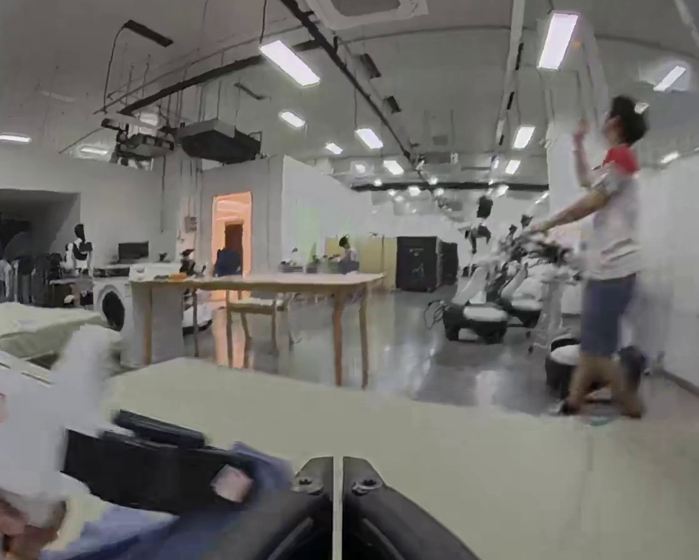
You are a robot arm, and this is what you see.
Please give distance of the surface at (241, 176) from the surface at (54, 268). 4.46m
Please give distance of the surface at (66, 109) from the surface at (388, 158). 7.74m
Please give distance of the surface at (417, 332) from the surface at (153, 203). 6.71m
What depth does the camera see the surface at (54, 268) at? 5.23m
Find the depth of the surface at (417, 332). 4.23m
Please compare the surface at (66, 109) and the surface at (338, 435) and say which is nearer to the camera. the surface at (338, 435)
What is the depth value of the surface at (388, 158)? 8.47m
